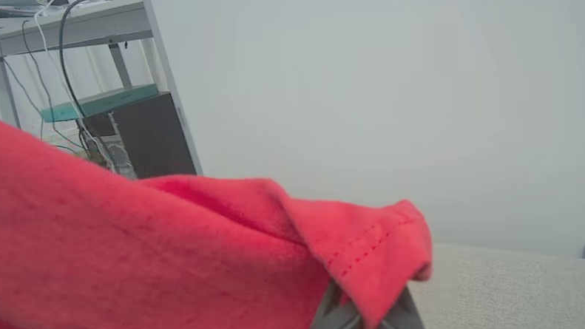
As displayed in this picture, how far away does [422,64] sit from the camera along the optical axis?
2.240 ft

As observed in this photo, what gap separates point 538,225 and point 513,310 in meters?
0.406

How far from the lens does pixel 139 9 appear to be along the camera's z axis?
1005 millimetres

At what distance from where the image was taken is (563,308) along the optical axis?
307mm

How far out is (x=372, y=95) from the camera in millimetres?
750

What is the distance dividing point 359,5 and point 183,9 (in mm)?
414

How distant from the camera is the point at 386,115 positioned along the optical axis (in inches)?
29.39

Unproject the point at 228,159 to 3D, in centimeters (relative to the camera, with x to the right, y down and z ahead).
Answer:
(-16.2, -0.9, 100.5)

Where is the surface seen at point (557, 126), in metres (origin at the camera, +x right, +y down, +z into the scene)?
(0.461, -0.073, 0.584)

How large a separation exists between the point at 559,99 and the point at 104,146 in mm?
1482

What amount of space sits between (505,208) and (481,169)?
0.093 meters

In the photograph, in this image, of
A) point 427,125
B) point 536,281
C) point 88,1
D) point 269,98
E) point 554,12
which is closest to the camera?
point 536,281

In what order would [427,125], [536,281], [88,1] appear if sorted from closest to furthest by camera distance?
[536,281], [427,125], [88,1]

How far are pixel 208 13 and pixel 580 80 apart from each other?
29.52 inches

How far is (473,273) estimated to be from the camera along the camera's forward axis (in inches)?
15.72

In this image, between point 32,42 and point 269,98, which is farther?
point 32,42

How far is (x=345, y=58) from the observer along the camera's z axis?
0.759 meters

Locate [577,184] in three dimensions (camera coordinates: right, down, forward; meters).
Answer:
(0.514, 0.028, 0.583)

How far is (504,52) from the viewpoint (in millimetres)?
606

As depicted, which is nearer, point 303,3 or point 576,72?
point 576,72

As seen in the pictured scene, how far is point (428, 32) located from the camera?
664 millimetres

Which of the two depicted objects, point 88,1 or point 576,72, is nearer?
point 576,72

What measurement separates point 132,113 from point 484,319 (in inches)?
60.21
